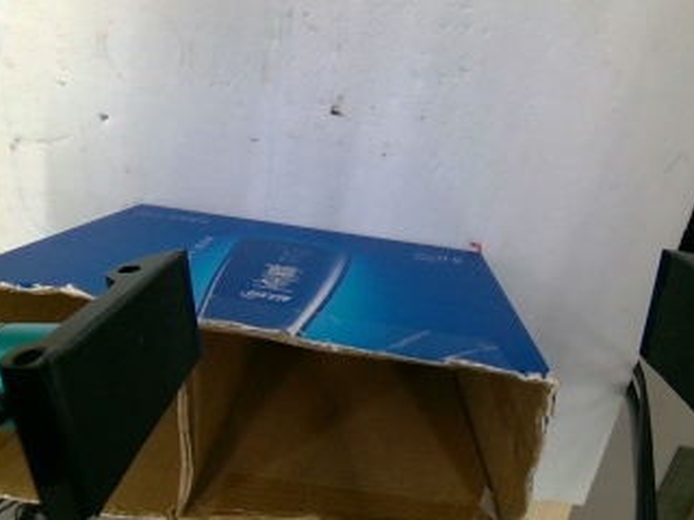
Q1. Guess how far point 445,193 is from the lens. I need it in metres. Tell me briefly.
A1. The distance between the lens and point 445,193 is 0.323 metres.

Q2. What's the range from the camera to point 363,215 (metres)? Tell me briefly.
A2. Point 363,215 is at a depth of 0.332 metres.

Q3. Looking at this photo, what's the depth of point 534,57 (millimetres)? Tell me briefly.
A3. The camera sees point 534,57 at a depth of 293 millimetres.

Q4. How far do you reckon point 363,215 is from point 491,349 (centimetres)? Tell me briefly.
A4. The distance from point 363,215 to point 491,349 is 16.3 centimetres.

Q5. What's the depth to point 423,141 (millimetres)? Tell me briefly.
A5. The distance from the camera to point 423,141 is 314 millimetres.

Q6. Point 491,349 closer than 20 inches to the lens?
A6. yes

